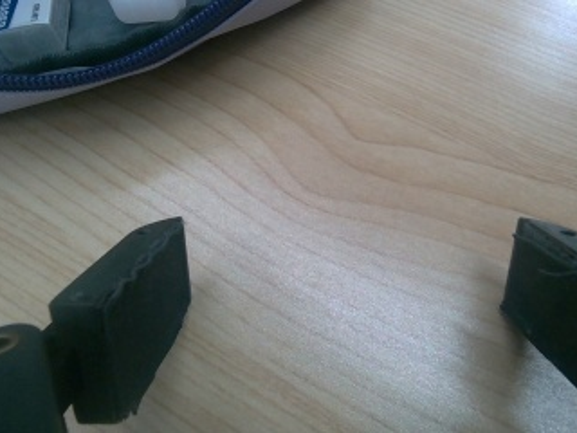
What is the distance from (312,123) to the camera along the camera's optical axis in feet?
0.421

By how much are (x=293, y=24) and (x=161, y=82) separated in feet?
0.182

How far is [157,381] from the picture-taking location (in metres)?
0.093

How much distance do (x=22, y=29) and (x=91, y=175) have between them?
0.052m

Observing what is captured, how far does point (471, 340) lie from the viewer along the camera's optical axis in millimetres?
94

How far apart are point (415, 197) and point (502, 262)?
0.096ft

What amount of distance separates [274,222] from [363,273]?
0.028m

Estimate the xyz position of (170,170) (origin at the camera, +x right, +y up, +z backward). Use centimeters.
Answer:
(-3.6, 1.4, -12.2)

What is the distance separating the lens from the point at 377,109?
0.130m

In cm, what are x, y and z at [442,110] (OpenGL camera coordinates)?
(5.2, 3.5, -12.8)

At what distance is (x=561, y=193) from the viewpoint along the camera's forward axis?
0.111m

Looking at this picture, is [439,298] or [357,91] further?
[357,91]

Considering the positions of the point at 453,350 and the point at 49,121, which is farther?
the point at 49,121

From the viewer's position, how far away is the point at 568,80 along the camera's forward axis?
132mm

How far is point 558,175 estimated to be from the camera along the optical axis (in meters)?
0.114

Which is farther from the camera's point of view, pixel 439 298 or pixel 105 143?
pixel 105 143

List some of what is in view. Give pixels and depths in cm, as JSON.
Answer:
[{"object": "small white eraser", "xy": [27, 20], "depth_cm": 12.9}]

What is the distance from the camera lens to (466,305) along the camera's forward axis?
3.84 inches
